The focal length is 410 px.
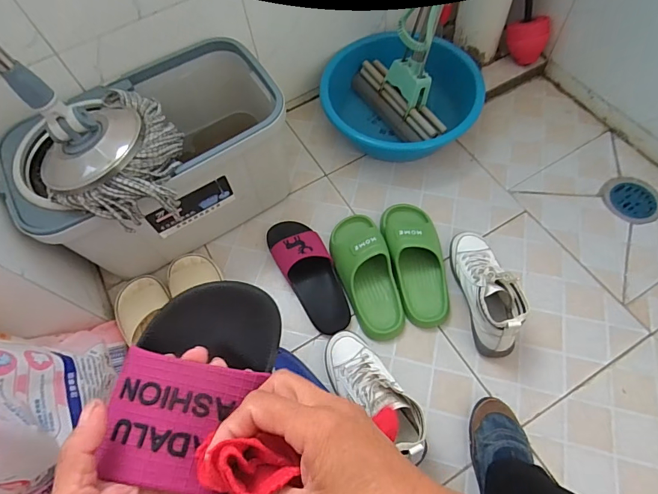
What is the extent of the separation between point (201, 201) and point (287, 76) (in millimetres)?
411

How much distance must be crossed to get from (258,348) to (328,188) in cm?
64.3

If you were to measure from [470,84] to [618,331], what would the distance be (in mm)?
568

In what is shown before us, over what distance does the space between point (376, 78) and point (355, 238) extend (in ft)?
1.390

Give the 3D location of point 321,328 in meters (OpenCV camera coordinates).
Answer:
(-0.014, 0.150, 0.755)

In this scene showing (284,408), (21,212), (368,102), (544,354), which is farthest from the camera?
(368,102)

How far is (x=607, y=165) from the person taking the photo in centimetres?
91.7

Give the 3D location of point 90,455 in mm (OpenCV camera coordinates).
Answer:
(-128, 111, 218)

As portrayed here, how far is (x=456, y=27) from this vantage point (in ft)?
3.226

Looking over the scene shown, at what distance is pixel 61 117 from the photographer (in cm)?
54.5

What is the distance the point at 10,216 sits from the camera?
0.603 meters

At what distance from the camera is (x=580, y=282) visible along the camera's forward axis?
0.770m

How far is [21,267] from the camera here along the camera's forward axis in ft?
1.899

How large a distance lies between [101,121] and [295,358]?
47.5 centimetres

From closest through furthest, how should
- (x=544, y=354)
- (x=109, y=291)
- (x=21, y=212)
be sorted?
(x=21, y=212)
(x=544, y=354)
(x=109, y=291)

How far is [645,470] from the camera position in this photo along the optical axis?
620 mm

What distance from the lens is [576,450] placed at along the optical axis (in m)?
0.637

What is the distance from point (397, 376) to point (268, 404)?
526 mm

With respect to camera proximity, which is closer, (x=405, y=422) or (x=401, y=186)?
(x=405, y=422)

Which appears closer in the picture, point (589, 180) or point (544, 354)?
point (544, 354)

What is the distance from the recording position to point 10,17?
60.5 centimetres

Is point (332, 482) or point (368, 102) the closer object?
point (332, 482)

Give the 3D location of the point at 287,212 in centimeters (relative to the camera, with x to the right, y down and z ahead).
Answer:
(-8.8, -7.4, 86.8)
